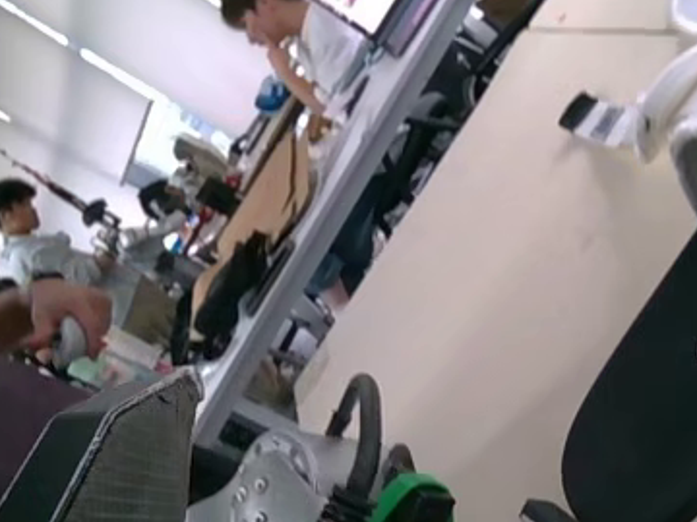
closest between the point at x=10, y=302 and the point at x=583, y=327:
the point at x=583, y=327
est. distance the point at x=10, y=302 to the point at x=397, y=37:
679 millimeters
the point at x=59, y=455 distance to camera:
73 millimeters
closest between the point at x=399, y=258 and the point at x=264, y=447:
the point at x=264, y=447
the point at x=591, y=231 range from camera:
387 millimeters
